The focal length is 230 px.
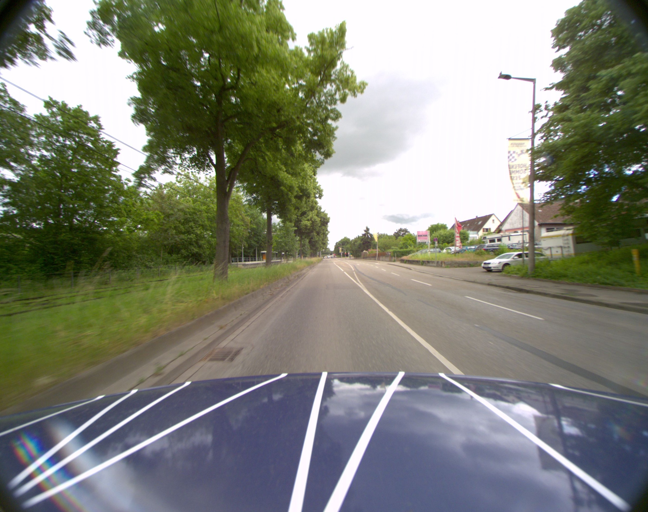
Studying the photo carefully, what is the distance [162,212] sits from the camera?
2495 centimetres

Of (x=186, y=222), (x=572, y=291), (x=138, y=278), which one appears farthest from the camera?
(x=186, y=222)

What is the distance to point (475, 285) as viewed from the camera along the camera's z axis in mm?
11832

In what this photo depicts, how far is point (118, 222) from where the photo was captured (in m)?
22.1

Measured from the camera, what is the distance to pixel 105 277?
17796 mm

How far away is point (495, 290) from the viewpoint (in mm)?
10308

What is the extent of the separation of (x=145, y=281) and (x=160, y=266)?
22.7 feet

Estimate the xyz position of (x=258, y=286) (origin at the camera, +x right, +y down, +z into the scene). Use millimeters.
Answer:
(-2675, 1106, 9048)

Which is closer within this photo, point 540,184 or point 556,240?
point 540,184

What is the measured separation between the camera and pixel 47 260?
1450cm

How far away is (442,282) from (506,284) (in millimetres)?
2892

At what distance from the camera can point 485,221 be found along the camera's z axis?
69.4 metres

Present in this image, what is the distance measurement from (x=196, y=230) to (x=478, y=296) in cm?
3174

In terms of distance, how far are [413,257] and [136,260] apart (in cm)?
3357

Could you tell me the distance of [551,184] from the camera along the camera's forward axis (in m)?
12.9

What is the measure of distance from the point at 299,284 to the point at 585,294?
12538 millimetres

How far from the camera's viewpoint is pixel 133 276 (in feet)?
64.9

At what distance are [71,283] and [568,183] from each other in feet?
96.1

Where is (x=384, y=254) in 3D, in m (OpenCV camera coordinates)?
(14.61, -0.97, 55.84)

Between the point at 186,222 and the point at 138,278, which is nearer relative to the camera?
the point at 138,278

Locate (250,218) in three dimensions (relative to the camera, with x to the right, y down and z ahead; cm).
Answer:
(-1683, -886, 5091)

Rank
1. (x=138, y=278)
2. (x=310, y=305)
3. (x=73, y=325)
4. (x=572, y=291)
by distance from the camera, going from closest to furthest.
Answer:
1. (x=73, y=325)
2. (x=310, y=305)
3. (x=572, y=291)
4. (x=138, y=278)

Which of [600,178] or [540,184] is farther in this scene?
[540,184]
